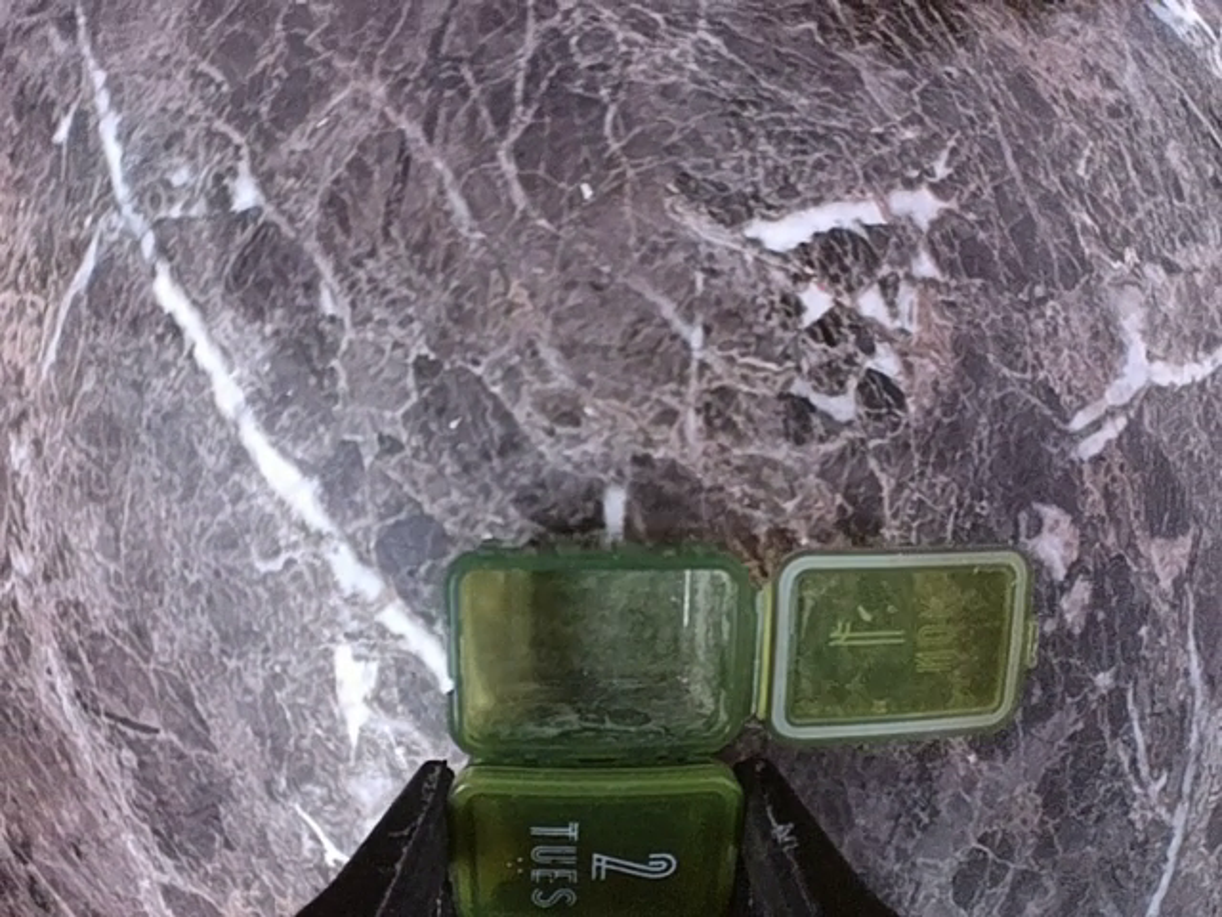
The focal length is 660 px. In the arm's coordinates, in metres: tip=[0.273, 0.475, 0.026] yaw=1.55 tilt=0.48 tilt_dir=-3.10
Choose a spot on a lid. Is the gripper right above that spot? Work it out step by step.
Lid: at (592, 841)
Spot straight below the gripper: (595, 792)
Offset right in the image ≈ 0.000 m
Offset up in the image ≈ 0.001 m
Image right, in the arm's axes = (cos(yaw), sin(yaw)) = (cos(1.55), sin(1.55)) = (0.021, 1.000)
Image up, in the arm's axes = (-sin(yaw), cos(yaw)) = (-1.000, 0.021)
Move = offset right × image right + offset up × image up = 0.000 × (0.021, 1.000) + 0.001 × (-1.000, 0.021) = (-0.001, 0.000) m
Target = tip + move = (0.273, 0.475) + (-0.001, 0.000) = (0.272, 0.475) m
Length of the move = √((-0.001)² + 0.000²) = 0.001 m
Lined up (within 0.02 m)? 0.001 < 0.02, so yes
